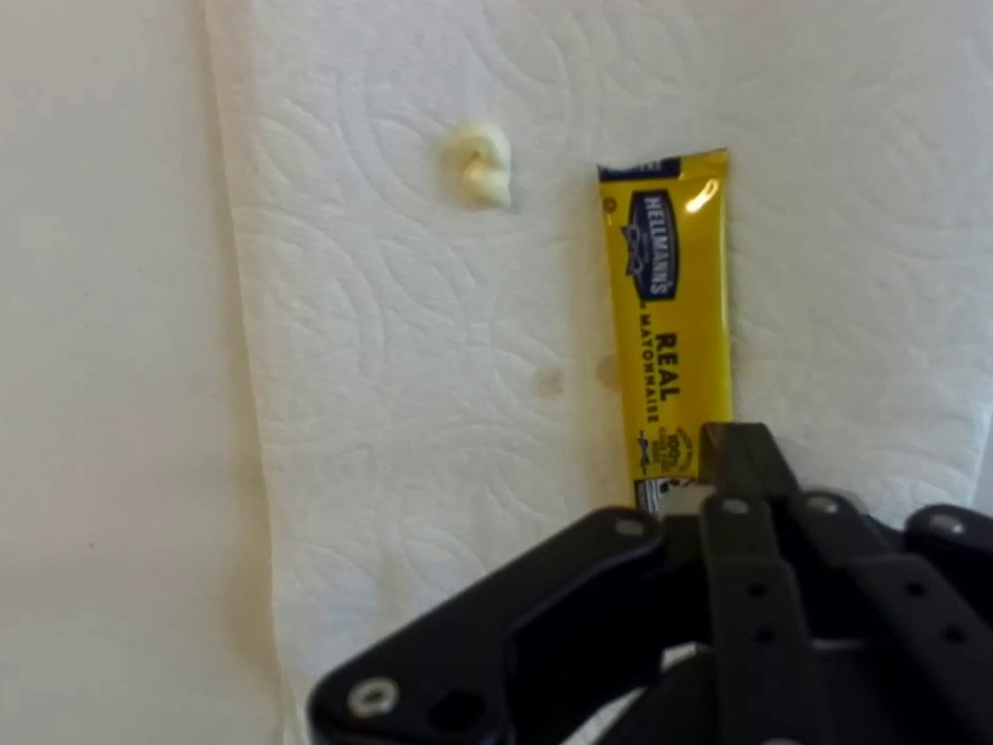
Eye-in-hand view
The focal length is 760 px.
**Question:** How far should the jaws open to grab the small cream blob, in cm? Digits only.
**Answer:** 1.2

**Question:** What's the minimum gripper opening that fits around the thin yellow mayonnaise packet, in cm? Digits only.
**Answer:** 2.7

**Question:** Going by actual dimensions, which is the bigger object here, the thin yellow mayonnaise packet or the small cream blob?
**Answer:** thin yellow mayonnaise packet

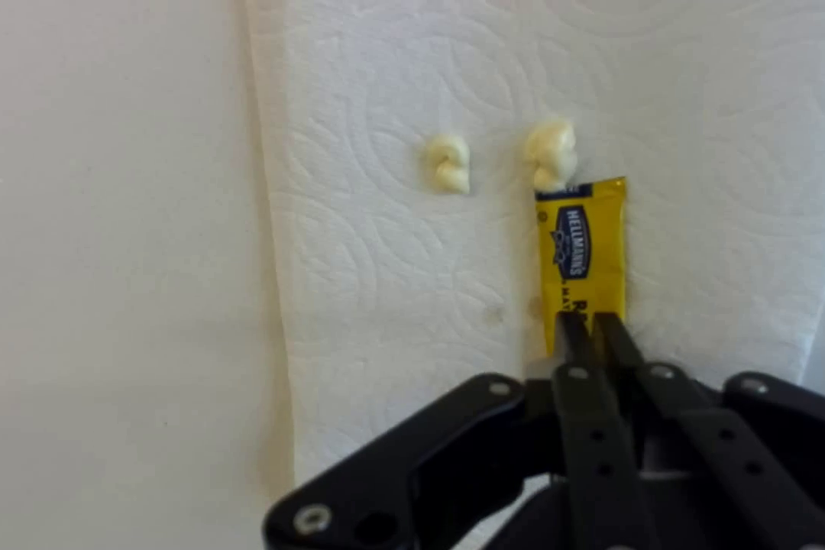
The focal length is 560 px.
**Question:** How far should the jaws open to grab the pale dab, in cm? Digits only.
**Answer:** 1.6

